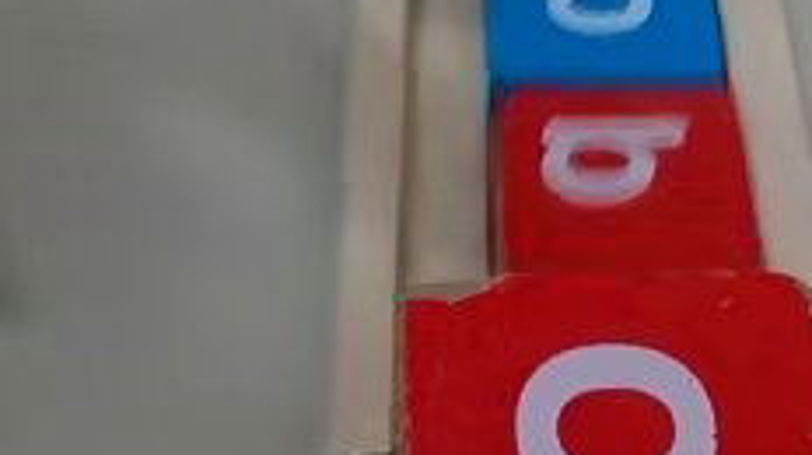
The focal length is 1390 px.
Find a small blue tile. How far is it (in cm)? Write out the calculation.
Location: (593, 8)
Edges: (487, 15), (714, 11)
Apparent size = √((714 - 487)² + (15 - 11)²) = 227 px
Actual size ≈ 3.1 cm
Depth = focal length × actual size / apparent size = 1390 × 3.1 / 227 = 19.0 cm
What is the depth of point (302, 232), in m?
0.180
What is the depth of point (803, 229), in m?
0.176
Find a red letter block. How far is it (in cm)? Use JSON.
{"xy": [617, 435], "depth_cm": 9.6}
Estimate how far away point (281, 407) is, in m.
0.163
